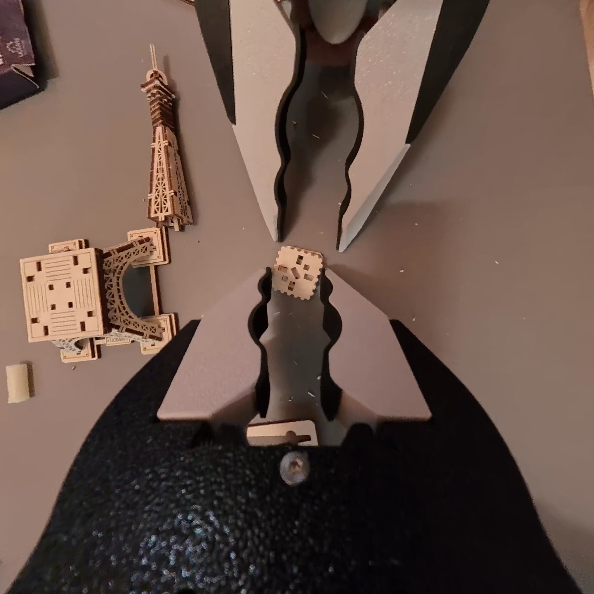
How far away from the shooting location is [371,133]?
105 millimetres

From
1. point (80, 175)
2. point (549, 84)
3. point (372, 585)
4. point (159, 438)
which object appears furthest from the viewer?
point (80, 175)

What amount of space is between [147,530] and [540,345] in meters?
0.20

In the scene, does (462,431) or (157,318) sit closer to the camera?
(462,431)

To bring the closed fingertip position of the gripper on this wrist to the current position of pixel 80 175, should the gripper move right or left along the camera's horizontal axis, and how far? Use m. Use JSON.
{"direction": "left", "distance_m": 0.152}

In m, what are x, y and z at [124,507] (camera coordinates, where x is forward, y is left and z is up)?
(0.045, 0.031, -0.038)

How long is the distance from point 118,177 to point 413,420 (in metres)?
0.22

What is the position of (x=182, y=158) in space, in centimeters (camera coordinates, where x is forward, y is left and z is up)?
(16.8, 7.7, 9.3)

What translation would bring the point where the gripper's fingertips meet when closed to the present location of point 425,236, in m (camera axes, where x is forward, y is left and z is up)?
(0.001, -0.079, 0.023)

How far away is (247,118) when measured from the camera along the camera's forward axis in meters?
0.11

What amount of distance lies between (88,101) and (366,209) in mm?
209

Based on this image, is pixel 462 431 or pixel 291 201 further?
pixel 291 201

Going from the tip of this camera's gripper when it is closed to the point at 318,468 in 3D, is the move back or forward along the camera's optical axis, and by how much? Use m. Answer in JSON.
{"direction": "back", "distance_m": 0.103}

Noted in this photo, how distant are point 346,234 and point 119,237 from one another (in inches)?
6.06

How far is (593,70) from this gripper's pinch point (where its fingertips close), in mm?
223

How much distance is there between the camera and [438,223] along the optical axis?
0.15 meters

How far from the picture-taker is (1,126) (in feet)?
0.59

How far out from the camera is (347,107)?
15.8 centimetres

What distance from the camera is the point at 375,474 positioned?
0.161 ft

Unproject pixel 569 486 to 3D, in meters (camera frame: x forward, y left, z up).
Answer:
(0.144, -0.158, -0.110)

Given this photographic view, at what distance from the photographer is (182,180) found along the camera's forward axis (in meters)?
0.16

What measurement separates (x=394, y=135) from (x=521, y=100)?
113mm

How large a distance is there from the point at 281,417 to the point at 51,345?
0.558 feet

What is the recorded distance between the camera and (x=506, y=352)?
148mm

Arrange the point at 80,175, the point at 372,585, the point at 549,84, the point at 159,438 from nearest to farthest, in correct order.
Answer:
the point at 372,585, the point at 159,438, the point at 549,84, the point at 80,175

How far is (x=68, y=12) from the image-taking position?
0.17 meters
